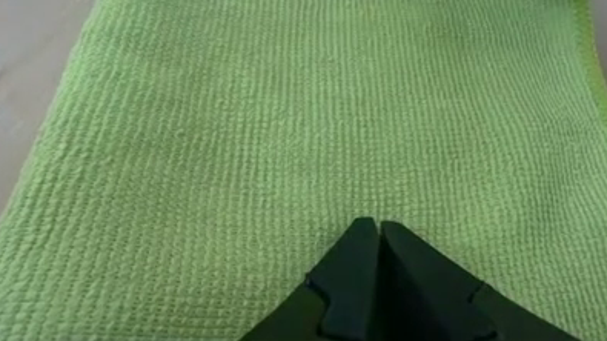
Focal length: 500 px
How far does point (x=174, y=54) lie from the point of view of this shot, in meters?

Approximately 0.126 meters.

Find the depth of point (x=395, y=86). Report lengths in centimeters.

Somewhere near 13.3 centimeters.

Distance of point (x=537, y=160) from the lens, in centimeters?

The camera is 12.5 centimeters from point (x=537, y=160).

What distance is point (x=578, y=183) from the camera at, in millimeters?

It's about 122 millimeters away.

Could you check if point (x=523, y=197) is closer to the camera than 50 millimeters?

No

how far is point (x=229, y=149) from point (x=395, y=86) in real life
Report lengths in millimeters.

Looks like 48 millimeters.

